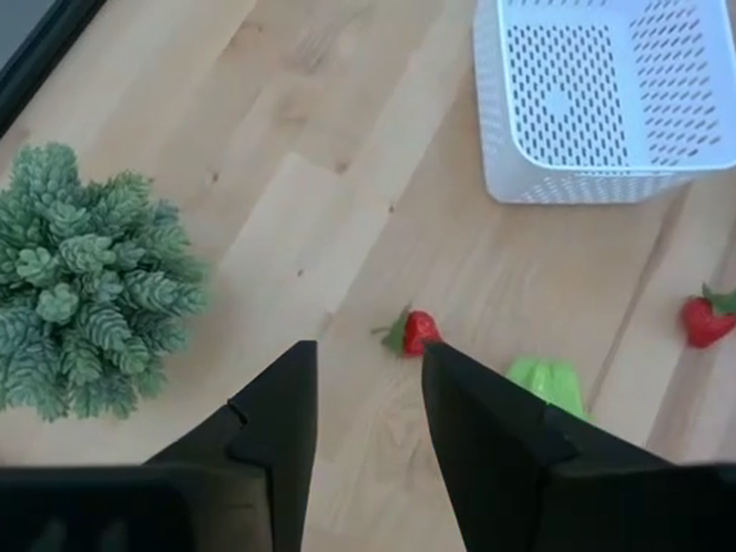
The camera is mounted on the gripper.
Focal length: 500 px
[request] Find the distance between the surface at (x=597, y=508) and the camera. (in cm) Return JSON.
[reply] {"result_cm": 5.1}
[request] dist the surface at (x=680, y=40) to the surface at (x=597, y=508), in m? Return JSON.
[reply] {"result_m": 0.430}
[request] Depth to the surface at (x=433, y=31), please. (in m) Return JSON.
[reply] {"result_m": 0.419}
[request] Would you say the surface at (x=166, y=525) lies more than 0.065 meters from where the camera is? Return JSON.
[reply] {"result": false}
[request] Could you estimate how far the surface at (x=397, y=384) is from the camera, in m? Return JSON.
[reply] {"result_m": 0.353}
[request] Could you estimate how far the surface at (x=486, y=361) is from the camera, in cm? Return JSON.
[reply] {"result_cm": 36.2}
